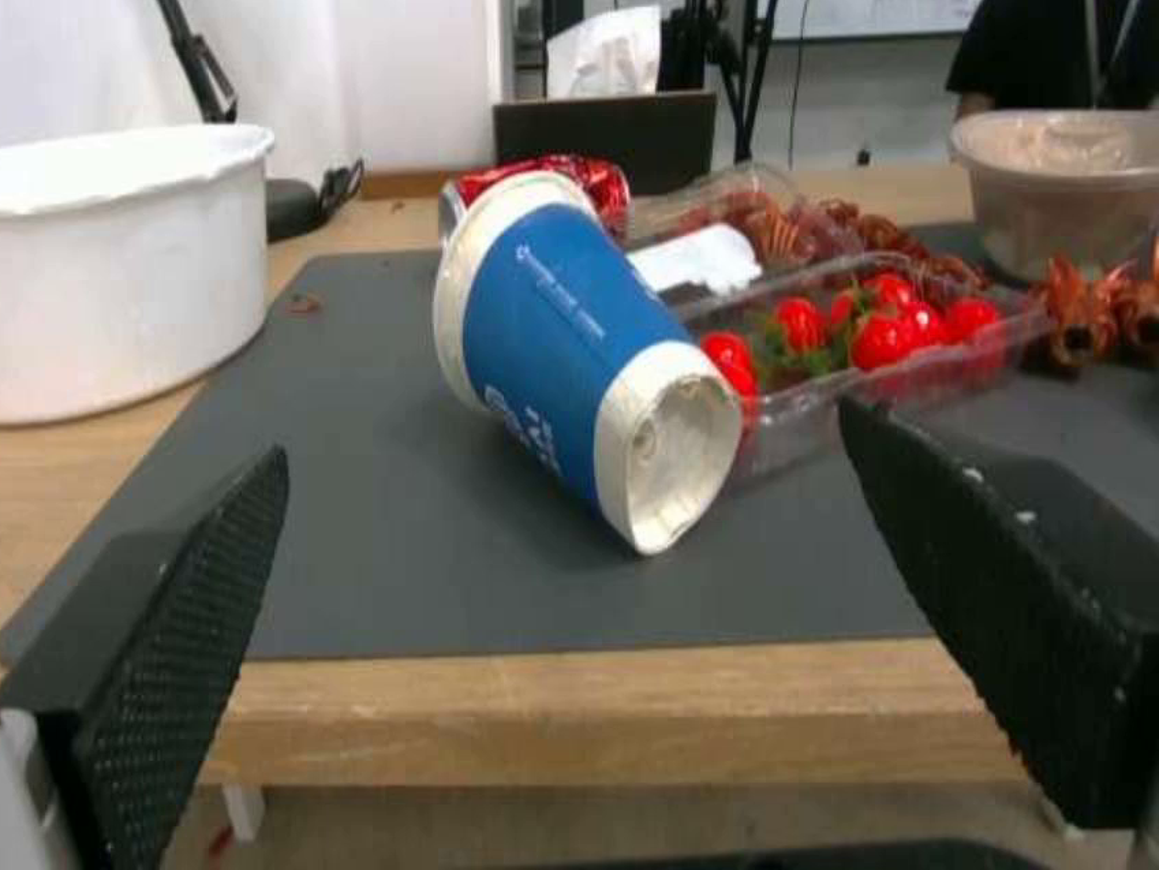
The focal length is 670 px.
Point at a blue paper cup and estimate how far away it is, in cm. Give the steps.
Position in the image: (556, 342)
Opposite edges: (505, 423), (662, 305)
Size in pixels = sqrt((662 - 505)^2 + (423 - 305)^2) = 196 px
Physical size: about 6.9 cm
Distance from the camera = focal length * physical size / size in pixels = 670 * 6.9 / 196 = 23.6 cm
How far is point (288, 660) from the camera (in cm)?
20.7
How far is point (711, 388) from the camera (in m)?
0.227
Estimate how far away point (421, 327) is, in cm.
42.5
